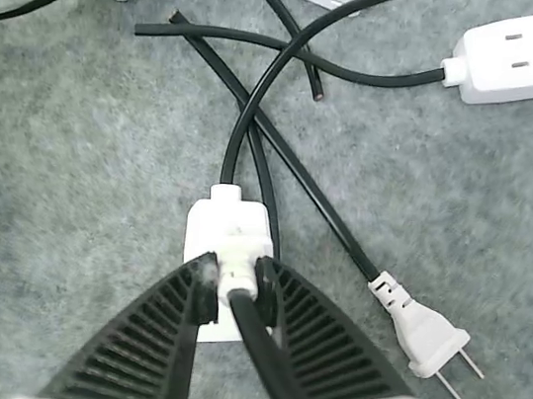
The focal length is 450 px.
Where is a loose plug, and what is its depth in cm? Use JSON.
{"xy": [431, 338], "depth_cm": 16.6}
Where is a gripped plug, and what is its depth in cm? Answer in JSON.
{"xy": [235, 283], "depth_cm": 11.9}
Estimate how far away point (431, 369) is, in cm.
16.5
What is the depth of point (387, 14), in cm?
19.9
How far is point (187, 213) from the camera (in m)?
0.182
